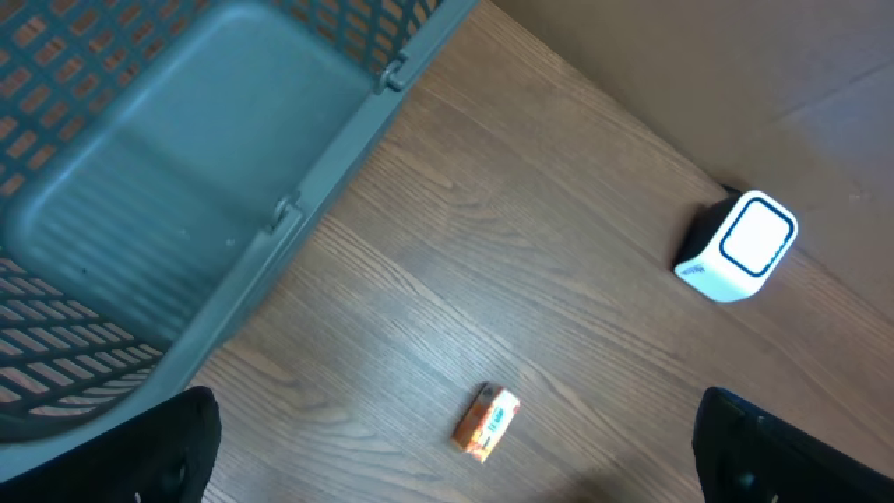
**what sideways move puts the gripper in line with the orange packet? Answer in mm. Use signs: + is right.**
37

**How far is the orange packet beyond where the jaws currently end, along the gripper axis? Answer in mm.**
271

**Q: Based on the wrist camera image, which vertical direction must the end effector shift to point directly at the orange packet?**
down

